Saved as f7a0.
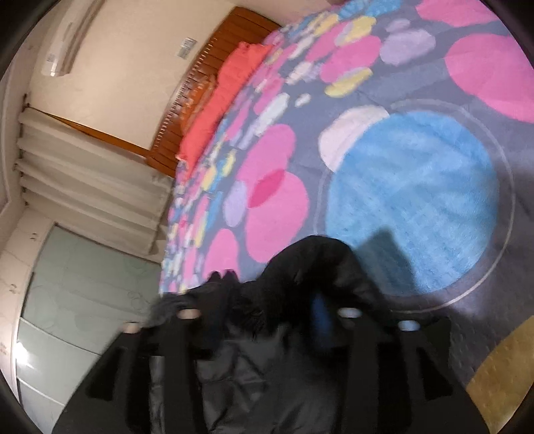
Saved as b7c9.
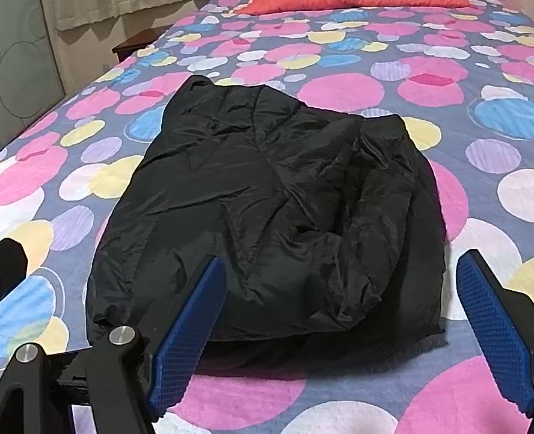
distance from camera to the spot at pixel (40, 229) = 43.2 cm
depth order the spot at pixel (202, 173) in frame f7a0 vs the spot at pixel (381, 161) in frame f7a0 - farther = The spot at pixel (202, 173) in frame f7a0
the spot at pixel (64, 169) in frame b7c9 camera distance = 54.3 cm
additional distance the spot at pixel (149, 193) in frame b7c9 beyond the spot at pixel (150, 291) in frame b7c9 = 6.9 cm
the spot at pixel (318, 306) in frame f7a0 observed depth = 8.2 cm
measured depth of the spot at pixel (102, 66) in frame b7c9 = 220.4 cm
